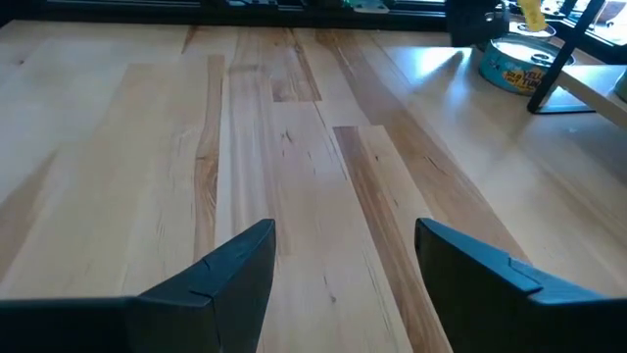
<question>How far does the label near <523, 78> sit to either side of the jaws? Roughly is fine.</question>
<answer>Right by 0.20 metres.</answer>
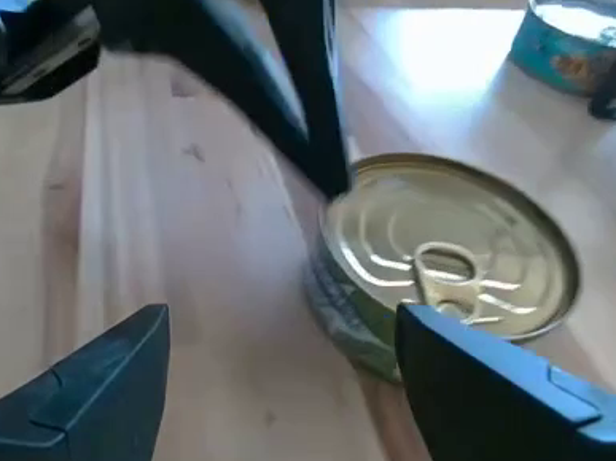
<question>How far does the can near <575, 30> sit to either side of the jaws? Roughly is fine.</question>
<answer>Right by 0.19 metres.</answer>
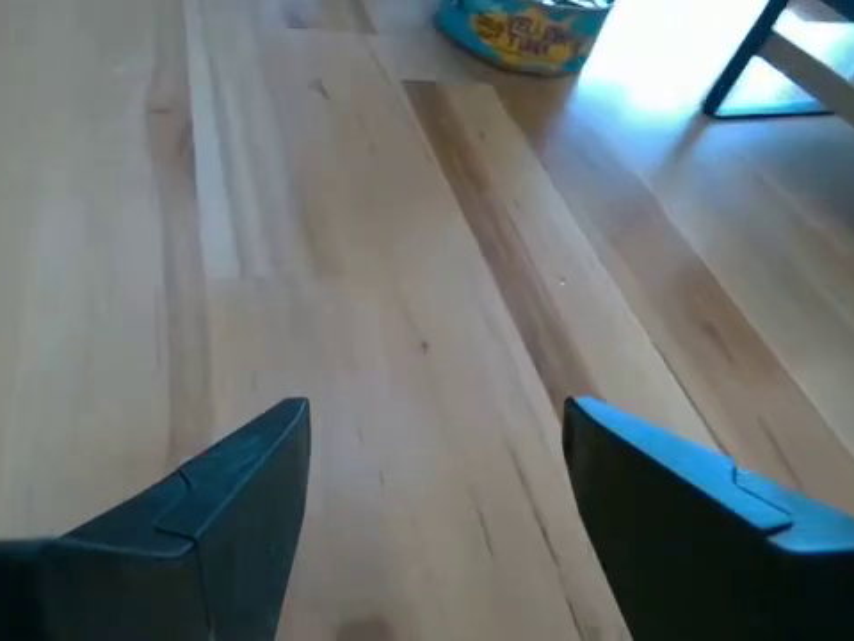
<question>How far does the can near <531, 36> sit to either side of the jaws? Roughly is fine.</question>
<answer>Right by 0.05 metres.</answer>
